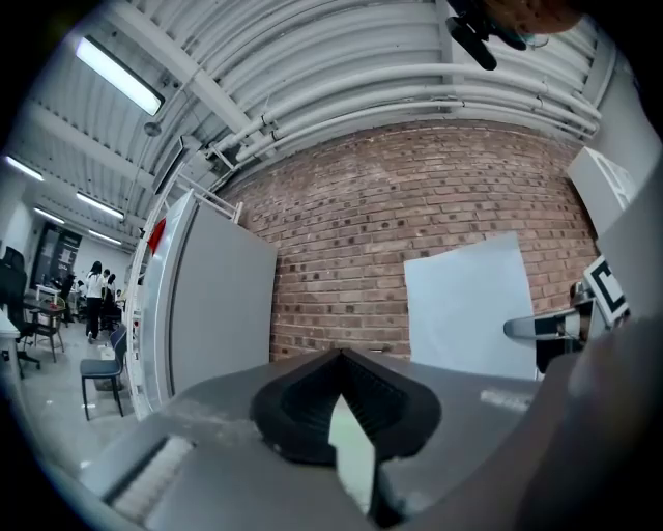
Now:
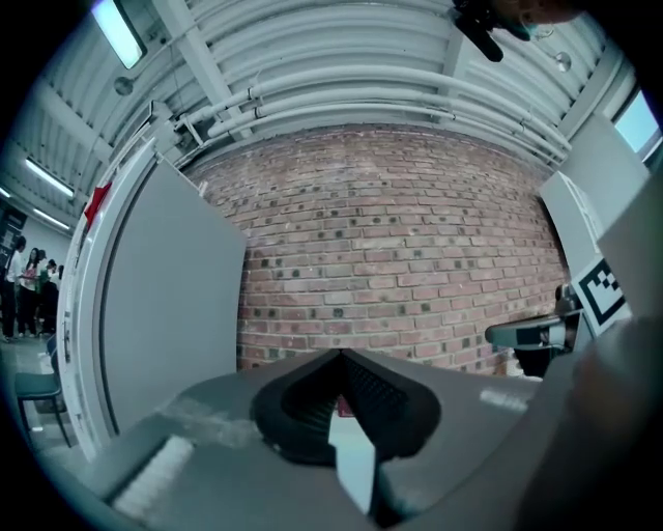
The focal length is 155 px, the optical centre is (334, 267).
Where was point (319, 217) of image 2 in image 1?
[334, 226]
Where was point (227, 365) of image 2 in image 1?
[261, 351]
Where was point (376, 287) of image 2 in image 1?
[383, 287]
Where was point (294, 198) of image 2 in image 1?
[314, 211]
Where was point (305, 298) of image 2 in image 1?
[323, 296]
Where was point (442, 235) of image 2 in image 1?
[452, 234]
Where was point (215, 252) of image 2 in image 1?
[252, 263]
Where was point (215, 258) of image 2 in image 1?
[252, 267]
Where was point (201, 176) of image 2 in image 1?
[237, 195]
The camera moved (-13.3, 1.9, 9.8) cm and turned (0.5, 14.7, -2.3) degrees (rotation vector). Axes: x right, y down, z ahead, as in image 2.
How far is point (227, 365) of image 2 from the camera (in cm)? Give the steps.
In image 1: (261, 351)
Lens distortion: too large to triangulate
Depth: about 47.0 cm
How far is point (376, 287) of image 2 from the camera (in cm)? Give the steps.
In image 1: (383, 287)
Lens distortion: small
Without the rotation = (383, 287) rotated by (-0.5, -14.7, 2.3) degrees = (341, 289)
Shift in x = 341 - 376 = -35 px
Pixels from centre = 341 - 334 = 7 px
Depth = (focal length * move right - pixels from centre * move ahead) / shift = (155 * (-13.3) - 7 * 9.8) / (-35) = (-2061.5 - 68.6) / (-35) = -2130.1 / (-35) = 60.9 cm
